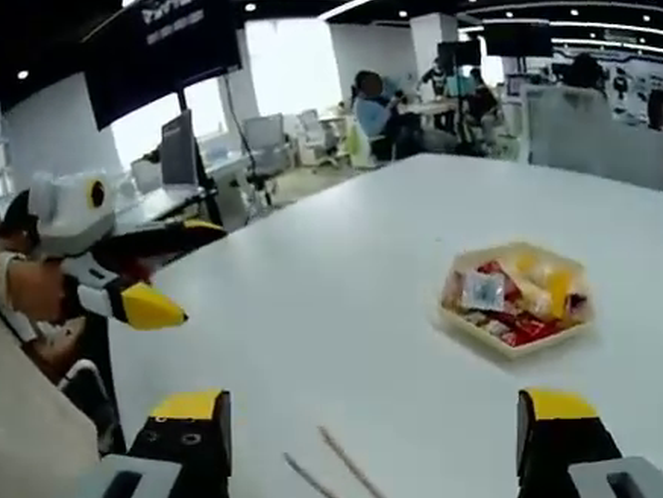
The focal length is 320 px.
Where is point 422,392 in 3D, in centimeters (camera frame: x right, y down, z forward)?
(8.9, 14.8, 29.5)

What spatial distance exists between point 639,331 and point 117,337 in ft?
2.684

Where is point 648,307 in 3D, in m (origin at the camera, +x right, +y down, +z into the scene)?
(0.423, 0.084, 0.268)

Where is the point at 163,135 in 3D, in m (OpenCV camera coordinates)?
(-0.628, -0.403, 1.008)

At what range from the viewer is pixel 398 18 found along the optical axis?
511.3 centimetres

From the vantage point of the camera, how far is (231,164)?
2.178 metres

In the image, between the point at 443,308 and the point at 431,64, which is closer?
the point at 443,308

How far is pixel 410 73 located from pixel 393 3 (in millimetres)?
1729

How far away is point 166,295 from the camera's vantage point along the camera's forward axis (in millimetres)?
601

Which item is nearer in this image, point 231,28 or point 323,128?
point 231,28

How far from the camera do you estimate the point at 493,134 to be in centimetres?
390.5

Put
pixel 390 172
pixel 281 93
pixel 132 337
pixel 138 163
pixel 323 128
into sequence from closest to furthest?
pixel 132 337
pixel 390 172
pixel 138 163
pixel 323 128
pixel 281 93

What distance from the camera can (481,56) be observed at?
2.996 meters

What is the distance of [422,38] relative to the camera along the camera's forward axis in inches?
204.83

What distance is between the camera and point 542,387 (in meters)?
0.250

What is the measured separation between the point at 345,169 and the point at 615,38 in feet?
18.375

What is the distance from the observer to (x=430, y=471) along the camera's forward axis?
8.51 inches

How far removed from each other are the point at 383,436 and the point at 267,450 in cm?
11.5

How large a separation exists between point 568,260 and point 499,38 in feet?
8.990

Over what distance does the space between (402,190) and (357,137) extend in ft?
10.909

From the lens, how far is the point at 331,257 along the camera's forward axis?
0.595 meters

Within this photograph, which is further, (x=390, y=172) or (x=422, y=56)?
(x=422, y=56)

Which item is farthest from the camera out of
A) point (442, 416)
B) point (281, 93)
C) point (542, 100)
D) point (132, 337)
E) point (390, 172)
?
point (281, 93)
